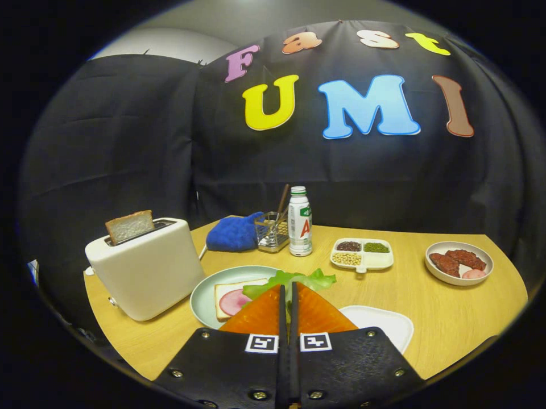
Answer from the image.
The distance between the camera and the pale green round plate near <208, 289> comes out to 0.322 meters.
Seen from the camera, the white tray near <384, 324> lies at a depth of 0.182 meters.
Relative to the camera, the blue fuzzy mitt near <234, 233> sits at a depth of 0.543 meters.
The Euclidean distance from the white tray near <384, 324> to the green cap near <298, 195> measures 0.375 meters.
